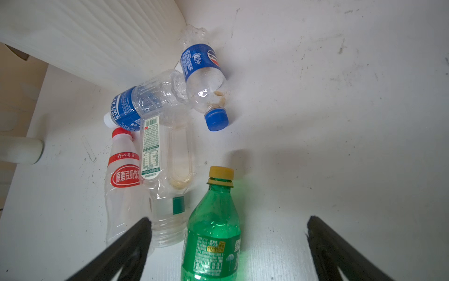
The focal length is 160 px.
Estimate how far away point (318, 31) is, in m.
0.231
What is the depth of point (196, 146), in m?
0.252
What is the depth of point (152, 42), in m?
0.256
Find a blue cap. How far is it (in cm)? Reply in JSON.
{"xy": [215, 117], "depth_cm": 21.1}
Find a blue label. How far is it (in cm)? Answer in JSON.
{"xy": [198, 57], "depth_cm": 22.1}
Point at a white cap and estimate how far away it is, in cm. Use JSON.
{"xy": [108, 120], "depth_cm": 28.3}
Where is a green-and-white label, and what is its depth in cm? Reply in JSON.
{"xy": [150, 170], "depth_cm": 20.4}
